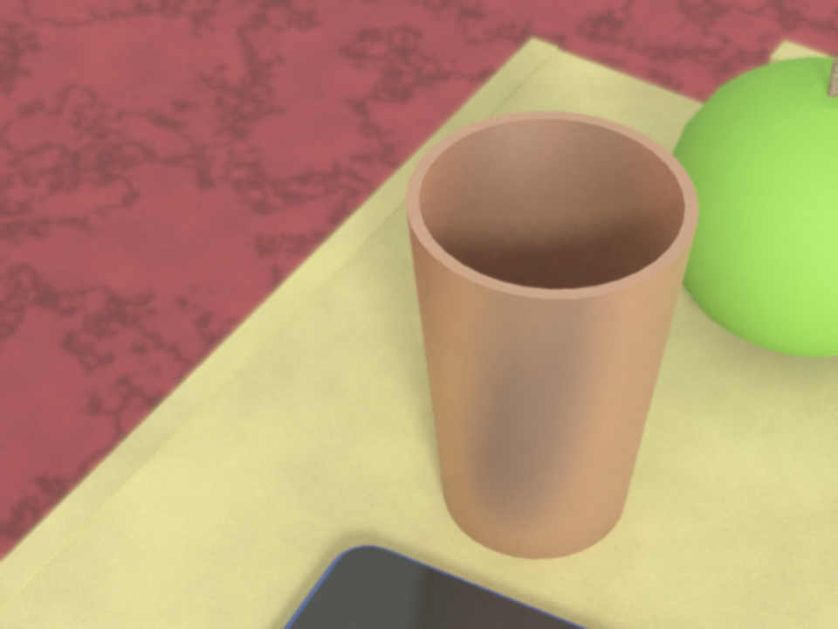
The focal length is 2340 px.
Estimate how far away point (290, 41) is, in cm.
259.7
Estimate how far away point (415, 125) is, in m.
2.488
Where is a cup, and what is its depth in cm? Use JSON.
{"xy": [539, 355], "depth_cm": 51.2}
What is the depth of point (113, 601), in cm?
55.9
